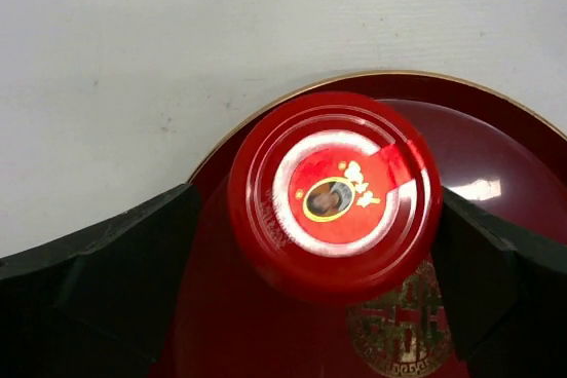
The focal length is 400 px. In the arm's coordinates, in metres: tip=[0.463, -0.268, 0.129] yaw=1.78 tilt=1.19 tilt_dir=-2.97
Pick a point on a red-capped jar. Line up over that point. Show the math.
Red-capped jar: pixel (334, 184)
Spot straight below the gripper: (308, 194)
Gap right in the image ≈ 0.007 m
Gap up in the image ≈ -0.002 m
Image right, in the arm's axes = (cos(yaw), sin(yaw)) = (cos(1.78), sin(1.78)) = (-0.208, 0.978)
Image up, in the arm's axes = (-sin(yaw), cos(yaw)) = (-0.978, -0.208)
Move = gap right * image right + gap up * image up = 0.007 * (-0.208, 0.978) + (-0.002) * (-0.978, -0.208) = (0.000, 0.007) m
Goal = tip + move = (0.463, -0.268) + (0.000, 0.007) = (0.463, -0.261) m
Length of the move = sqrt(0.000^2 + 0.007^2) = 0.007 m
Lined up before the move (within 0.02 m)? 0.007 < 0.02, so yes
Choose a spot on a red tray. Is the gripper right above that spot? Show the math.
Red tray: pixel (240, 334)
Spot straight below the gripper: (308, 194)
Gap right in the image ≈ -0.033 m
Gap up in the image ≈ -0.061 m
Image right, in the arm's axes = (cos(yaw), sin(yaw)) = (cos(1.78), sin(1.78)) = (-0.208, 0.978)
Image up, in the arm's axes = (-sin(yaw), cos(yaw)) = (-0.978, -0.208)
Move = gap right * image right + gap up * image up = -0.033 * (-0.208, 0.978) + (-0.061) * (-0.978, -0.208) = (0.067, -0.020) m
Goal = tip + move = (0.463, -0.268) + (0.067, -0.020) = (0.530, -0.288) m
Length of the move = sqrt(0.067^2 + (-0.020)^2) = 0.070 m
Lined up (within 0.02 m)? 0.070 >= 0.02, so no
